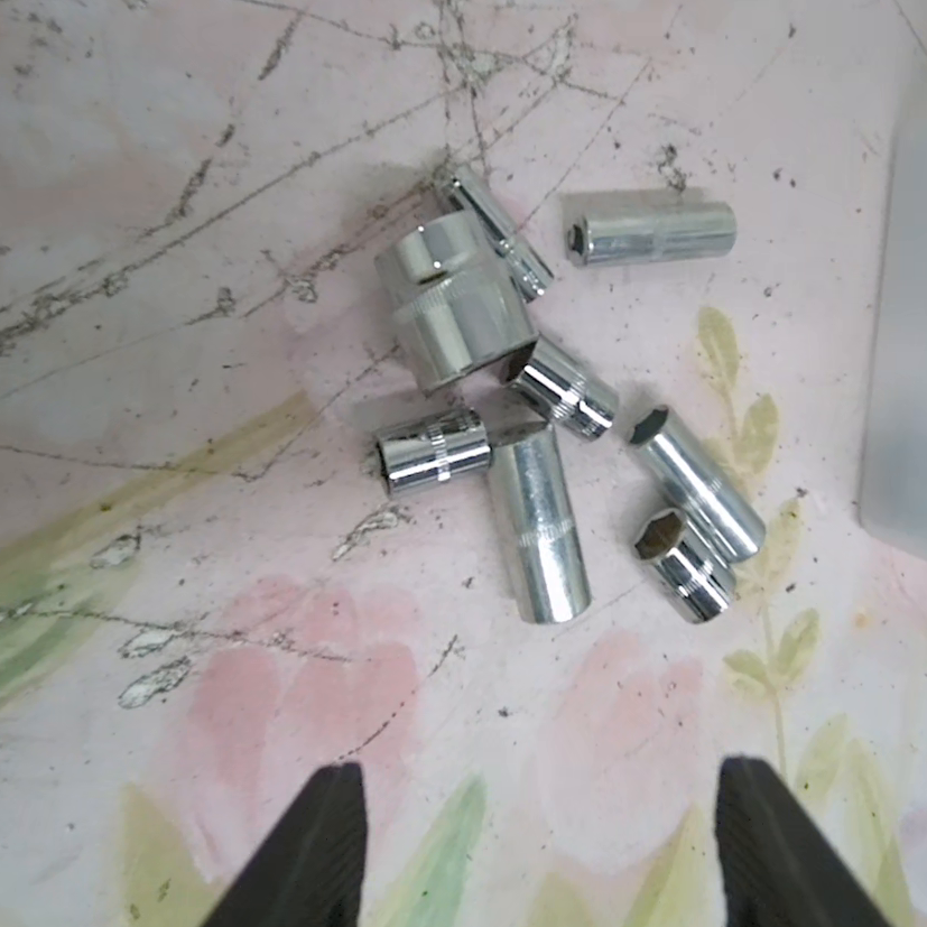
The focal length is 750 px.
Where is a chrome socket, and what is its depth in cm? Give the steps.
Location: (693, 478)
Edge pixels: (642, 419), (756, 553)
Size in the image = sqrt((756 - 642)^2 + (553 - 419)^2) = 176 px
Real size: about 5.0 cm
Distance = focal length * real size / size in the image = 750 * 5.0 / 176 = 21.3 cm
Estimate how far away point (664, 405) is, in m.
0.224
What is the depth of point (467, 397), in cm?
20.0
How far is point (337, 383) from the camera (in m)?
0.187
